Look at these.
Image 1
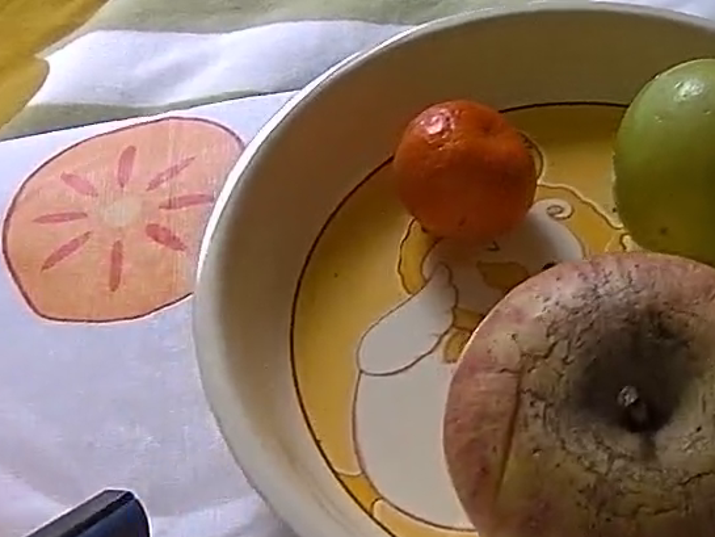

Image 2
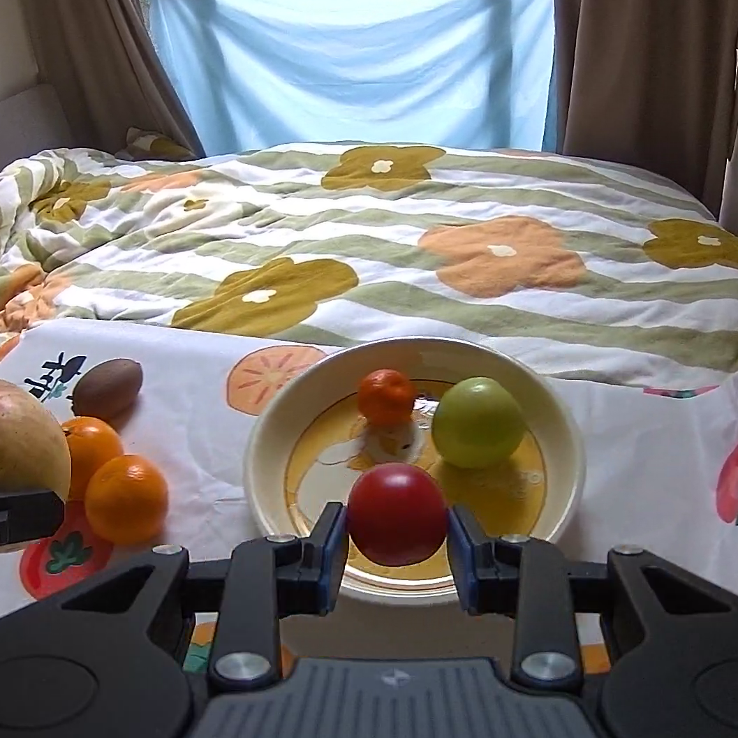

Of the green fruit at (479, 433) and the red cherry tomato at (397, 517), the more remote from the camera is the green fruit.
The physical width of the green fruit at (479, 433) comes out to 53mm.
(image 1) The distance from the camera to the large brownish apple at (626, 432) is 168mm.
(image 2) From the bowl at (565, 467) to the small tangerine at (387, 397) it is 118mm.
